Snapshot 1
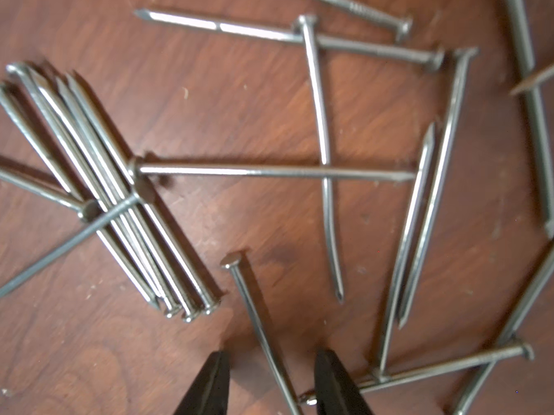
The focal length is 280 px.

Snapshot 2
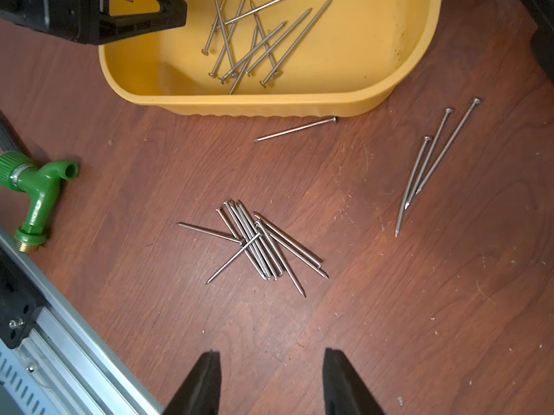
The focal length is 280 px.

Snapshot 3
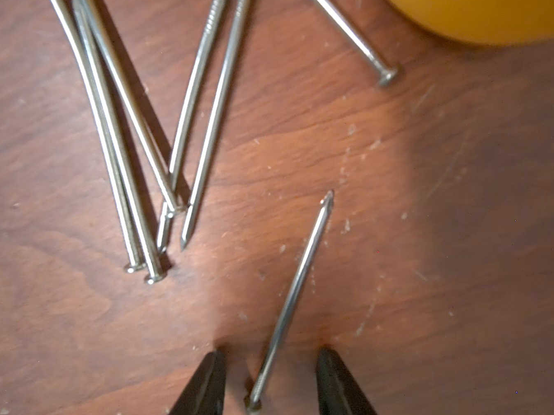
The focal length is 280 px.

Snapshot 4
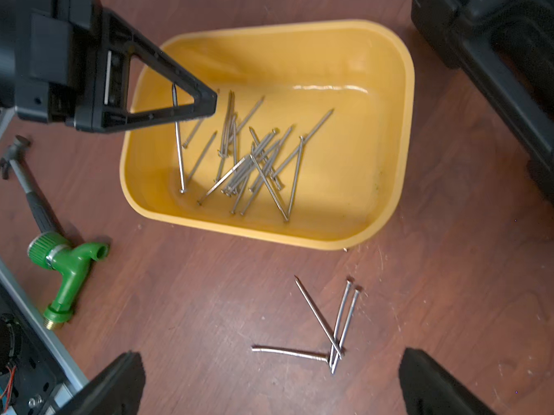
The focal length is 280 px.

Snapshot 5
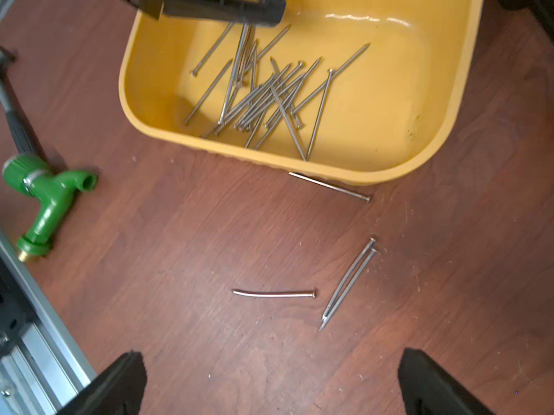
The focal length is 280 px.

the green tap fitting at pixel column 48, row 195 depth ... 29 centimetres
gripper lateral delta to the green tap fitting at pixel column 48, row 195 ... 23 centimetres left
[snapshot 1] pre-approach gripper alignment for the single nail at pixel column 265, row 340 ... 0 centimetres left / 1 centimetre up
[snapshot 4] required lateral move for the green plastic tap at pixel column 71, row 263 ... left
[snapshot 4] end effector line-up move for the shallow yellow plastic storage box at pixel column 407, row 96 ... 9 centimetres right / 7 centimetres up
